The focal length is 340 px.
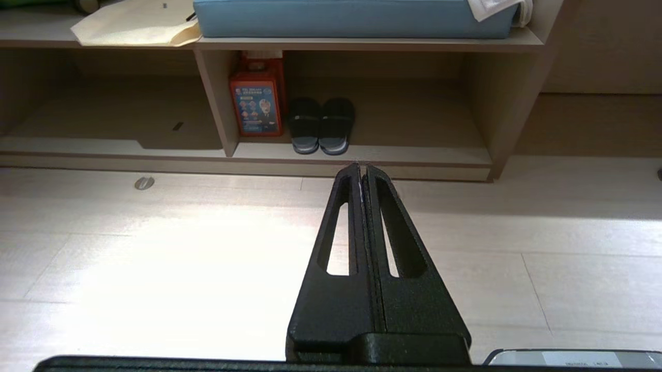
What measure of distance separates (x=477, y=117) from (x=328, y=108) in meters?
0.497

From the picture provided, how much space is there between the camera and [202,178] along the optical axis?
3.480 ft

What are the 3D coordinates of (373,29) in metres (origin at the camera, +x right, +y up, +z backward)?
(0.092, 0.355, -0.751)

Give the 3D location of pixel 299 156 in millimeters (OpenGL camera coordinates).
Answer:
(-99, 97, -1021)

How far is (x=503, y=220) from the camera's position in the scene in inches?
36.85

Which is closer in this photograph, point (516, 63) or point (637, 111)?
point (516, 63)

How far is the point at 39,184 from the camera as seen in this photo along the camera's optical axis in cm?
104.5

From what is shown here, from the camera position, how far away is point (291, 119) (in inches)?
42.98

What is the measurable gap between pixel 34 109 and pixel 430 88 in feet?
4.795

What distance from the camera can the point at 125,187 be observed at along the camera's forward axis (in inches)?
40.73

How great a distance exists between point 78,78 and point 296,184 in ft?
3.542

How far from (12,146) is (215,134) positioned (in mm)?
651

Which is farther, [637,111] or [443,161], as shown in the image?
[637,111]

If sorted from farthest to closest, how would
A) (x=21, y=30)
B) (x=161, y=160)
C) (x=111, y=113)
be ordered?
(x=111, y=113) > (x=161, y=160) > (x=21, y=30)

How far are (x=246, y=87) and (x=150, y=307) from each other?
62.6 cm

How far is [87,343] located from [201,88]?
92.4cm

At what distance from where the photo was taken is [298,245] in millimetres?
887

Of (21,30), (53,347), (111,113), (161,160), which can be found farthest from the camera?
(111,113)

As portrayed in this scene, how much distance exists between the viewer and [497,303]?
2.535 feet

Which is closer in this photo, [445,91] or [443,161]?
[443,161]

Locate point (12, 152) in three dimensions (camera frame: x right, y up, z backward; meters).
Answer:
(-1.020, 0.114, -1.059)

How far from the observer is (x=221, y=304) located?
2.532 ft

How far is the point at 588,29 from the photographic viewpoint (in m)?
1.189
